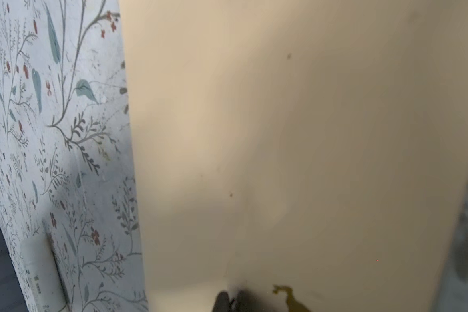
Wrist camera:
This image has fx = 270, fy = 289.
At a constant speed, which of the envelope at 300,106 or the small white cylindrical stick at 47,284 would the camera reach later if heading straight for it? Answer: the small white cylindrical stick
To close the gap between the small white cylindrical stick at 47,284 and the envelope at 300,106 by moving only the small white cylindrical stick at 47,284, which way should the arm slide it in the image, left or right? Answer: right
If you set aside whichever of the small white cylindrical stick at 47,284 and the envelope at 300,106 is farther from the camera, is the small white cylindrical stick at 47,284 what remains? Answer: no
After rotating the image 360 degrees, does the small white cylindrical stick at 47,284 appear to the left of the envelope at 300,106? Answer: yes
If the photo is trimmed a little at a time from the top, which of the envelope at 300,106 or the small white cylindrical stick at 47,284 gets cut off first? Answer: the envelope
